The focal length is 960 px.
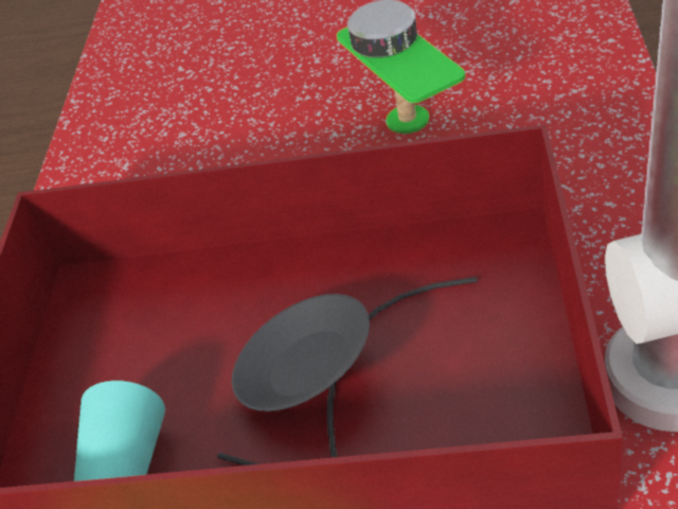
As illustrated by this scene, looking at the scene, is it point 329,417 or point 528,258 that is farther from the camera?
point 528,258

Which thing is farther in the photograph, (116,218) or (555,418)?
(116,218)

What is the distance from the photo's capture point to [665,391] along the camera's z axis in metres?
0.87

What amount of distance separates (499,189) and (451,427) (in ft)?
0.99

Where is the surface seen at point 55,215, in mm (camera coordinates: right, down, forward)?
(-331, -45, 1123)

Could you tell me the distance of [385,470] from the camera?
78.5cm

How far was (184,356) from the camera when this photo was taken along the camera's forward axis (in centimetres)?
104.4

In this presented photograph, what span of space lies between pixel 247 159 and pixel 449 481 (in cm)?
60.8

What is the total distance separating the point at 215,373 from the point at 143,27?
2.491 ft

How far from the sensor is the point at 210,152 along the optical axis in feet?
4.26

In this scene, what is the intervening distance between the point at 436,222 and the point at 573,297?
0.25 metres

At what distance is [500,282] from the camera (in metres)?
1.04

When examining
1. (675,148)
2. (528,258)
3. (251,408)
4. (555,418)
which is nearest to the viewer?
(675,148)

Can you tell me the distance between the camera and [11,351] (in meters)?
1.03

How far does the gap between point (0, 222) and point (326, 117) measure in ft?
4.46

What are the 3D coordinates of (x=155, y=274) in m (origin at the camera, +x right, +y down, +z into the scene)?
(-0.218, 0.023, 1.144)

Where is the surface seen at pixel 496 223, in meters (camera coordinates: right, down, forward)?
(0.181, -0.036, 1.108)

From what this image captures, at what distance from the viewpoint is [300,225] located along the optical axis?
113.3 centimetres

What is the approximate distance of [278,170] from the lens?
1.07 m

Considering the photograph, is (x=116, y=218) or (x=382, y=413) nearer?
(x=382, y=413)

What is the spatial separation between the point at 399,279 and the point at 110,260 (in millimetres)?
362

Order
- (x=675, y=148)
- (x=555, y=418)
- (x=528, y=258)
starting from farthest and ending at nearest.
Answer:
(x=528, y=258) > (x=555, y=418) > (x=675, y=148)

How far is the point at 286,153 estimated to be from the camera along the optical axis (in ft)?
4.16
